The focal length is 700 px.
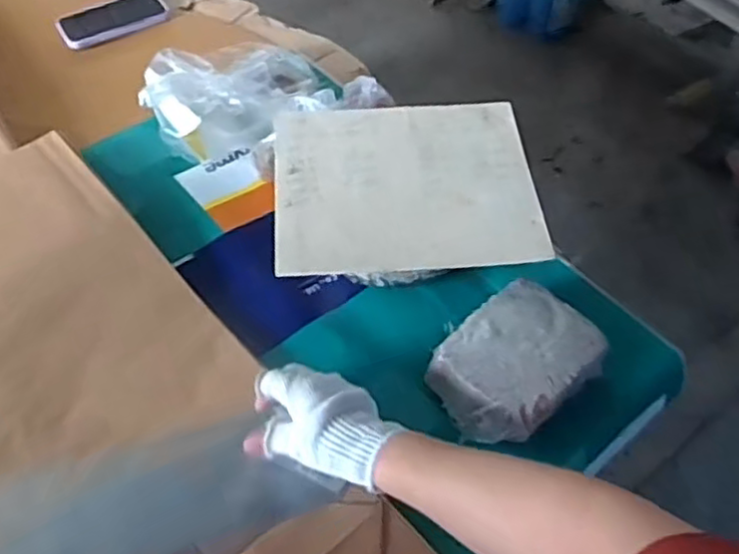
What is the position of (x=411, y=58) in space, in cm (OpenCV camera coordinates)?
(13.5, -70.2, 223.7)

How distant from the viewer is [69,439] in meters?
0.646

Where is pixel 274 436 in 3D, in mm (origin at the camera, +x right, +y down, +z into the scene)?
(-83, 140, 615)

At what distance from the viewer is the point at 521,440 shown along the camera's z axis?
63.8 cm

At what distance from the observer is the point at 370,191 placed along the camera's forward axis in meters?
0.754

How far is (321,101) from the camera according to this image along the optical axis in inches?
33.96

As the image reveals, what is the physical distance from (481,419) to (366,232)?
221 mm

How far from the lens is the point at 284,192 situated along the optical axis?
29.60 inches

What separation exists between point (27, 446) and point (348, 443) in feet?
0.968

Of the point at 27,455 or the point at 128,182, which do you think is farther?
the point at 128,182

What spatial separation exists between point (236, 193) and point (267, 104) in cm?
12.3

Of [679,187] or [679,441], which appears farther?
[679,187]

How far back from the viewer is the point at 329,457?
58.0cm

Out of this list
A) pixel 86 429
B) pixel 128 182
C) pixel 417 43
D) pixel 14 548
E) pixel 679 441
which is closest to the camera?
pixel 14 548

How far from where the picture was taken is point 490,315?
692 mm

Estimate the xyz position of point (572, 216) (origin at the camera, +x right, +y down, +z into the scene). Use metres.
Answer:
(0.549, -0.163, 1.863)

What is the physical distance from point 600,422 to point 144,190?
58.5 centimetres

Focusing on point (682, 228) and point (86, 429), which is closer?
point (86, 429)

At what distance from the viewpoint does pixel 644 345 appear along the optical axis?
732mm

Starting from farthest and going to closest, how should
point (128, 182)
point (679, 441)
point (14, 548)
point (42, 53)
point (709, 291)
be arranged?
point (709, 291)
point (679, 441)
point (42, 53)
point (128, 182)
point (14, 548)

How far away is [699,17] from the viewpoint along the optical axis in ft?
6.145

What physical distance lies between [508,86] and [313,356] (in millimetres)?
1661

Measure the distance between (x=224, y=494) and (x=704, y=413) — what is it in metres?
1.067
